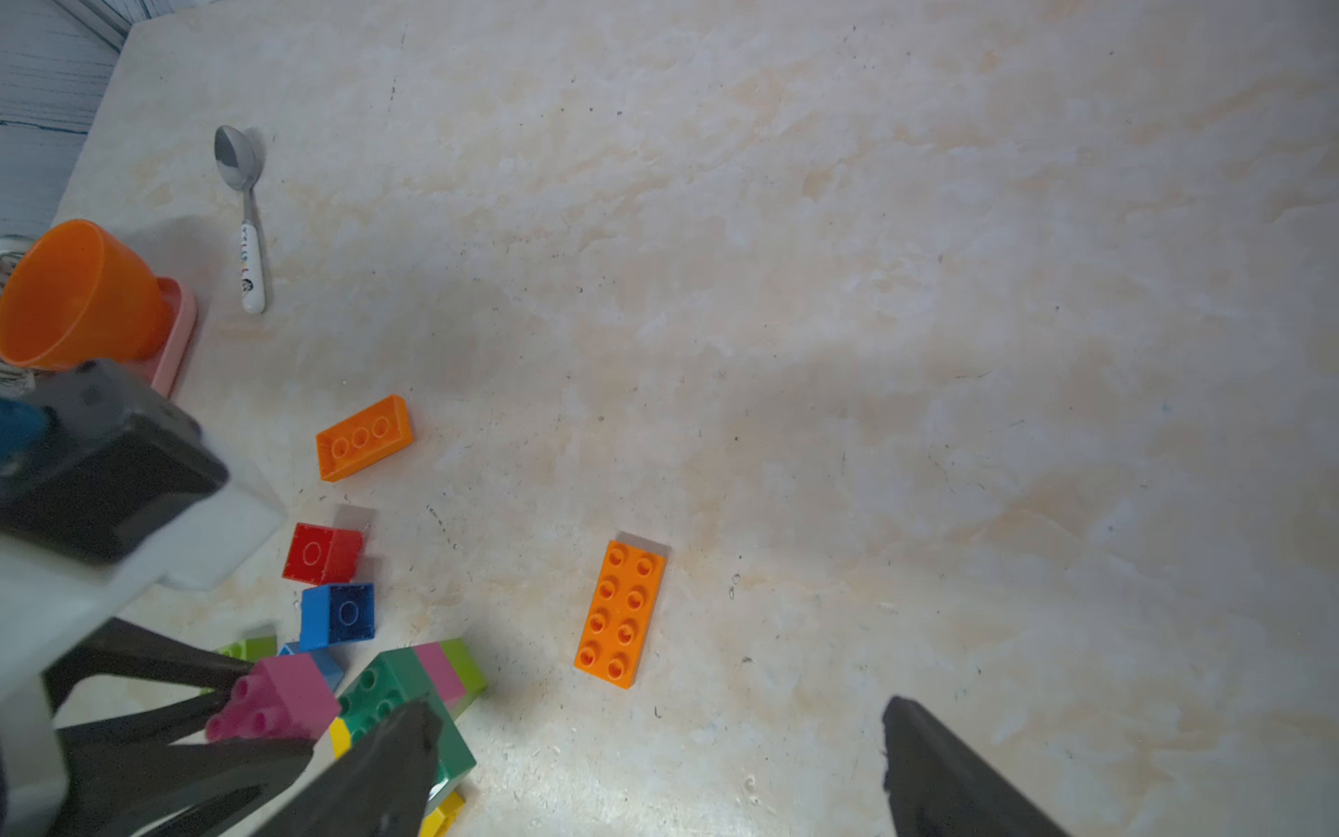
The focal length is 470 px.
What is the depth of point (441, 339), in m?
0.319
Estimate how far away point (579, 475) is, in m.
0.273
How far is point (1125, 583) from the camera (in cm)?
20.1
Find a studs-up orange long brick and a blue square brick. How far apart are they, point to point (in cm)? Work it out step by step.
Studs-up orange long brick: pixel (634, 568), depth ≈ 24.3 cm
Blue square brick: pixel (337, 605), depth ≈ 26.7 cm
Offset across the image ≈ 17.3 cm
Depth offset = 26.7 - 24.3 = 2.4 cm
Distance = √(offset across the image² + depth offset²) = √(17.3² + 2.4²) = 17.5 cm
